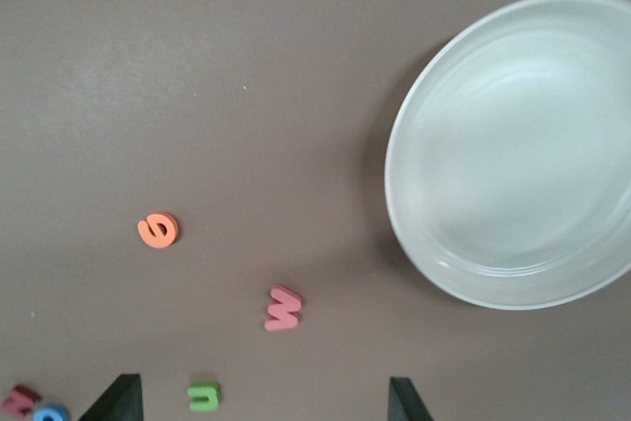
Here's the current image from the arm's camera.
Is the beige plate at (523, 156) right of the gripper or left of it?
right
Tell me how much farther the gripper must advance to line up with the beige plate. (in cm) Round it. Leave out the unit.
13
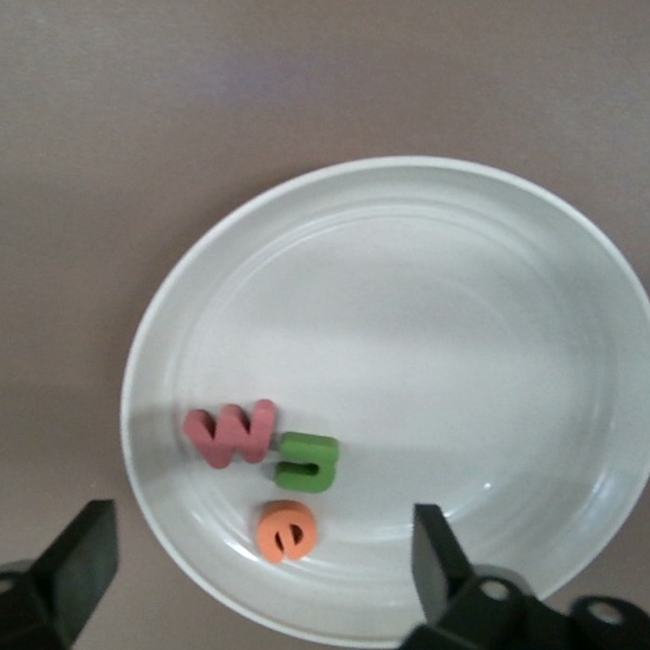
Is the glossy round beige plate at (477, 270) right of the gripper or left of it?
right
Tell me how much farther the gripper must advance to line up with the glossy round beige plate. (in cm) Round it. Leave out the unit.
4
